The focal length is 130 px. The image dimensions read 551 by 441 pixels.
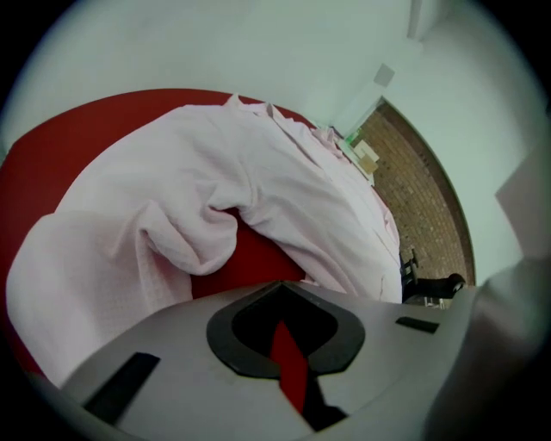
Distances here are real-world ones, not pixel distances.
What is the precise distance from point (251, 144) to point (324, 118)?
1096mm

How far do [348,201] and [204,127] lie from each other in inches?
11.97

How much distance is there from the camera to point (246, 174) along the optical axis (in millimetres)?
140

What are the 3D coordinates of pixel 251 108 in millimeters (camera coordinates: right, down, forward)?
(-75, -311, 304)

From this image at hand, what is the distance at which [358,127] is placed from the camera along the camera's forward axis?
113.0 centimetres

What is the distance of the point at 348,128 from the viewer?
1.116 m

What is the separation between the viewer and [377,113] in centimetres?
99.6

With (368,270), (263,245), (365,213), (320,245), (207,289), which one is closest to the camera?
(207,289)

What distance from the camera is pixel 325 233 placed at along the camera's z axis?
6.54 inches

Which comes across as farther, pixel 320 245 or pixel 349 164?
pixel 349 164

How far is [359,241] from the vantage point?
21.0 centimetres

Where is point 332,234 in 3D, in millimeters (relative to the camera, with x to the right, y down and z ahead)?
(77, 24, 175)

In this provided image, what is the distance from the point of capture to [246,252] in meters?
0.110

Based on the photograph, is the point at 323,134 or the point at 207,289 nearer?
the point at 207,289

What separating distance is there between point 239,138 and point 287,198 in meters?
0.124

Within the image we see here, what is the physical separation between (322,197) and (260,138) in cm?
15.4

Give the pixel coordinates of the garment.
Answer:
[199, 245]

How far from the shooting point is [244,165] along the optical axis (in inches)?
5.80
